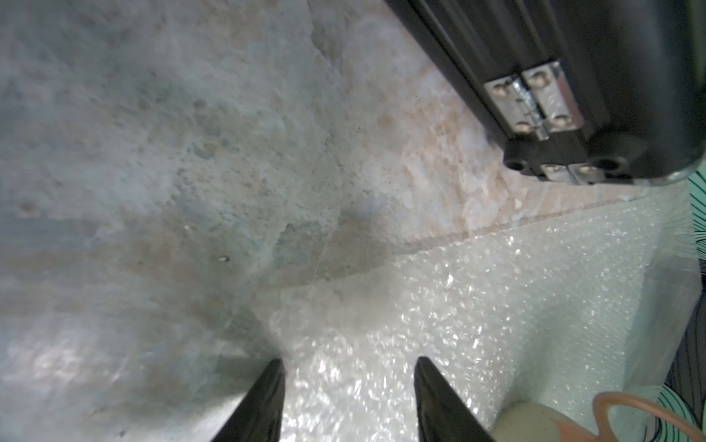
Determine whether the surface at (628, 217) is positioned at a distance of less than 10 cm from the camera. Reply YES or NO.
NO
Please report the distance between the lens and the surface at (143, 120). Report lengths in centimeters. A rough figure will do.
around 7 cm
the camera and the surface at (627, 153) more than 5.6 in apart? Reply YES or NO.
NO
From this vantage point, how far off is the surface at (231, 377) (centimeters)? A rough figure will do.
around 9 cm
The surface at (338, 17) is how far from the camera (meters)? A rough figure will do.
around 0.08 m
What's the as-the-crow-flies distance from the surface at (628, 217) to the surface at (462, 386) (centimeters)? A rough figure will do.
around 24 cm
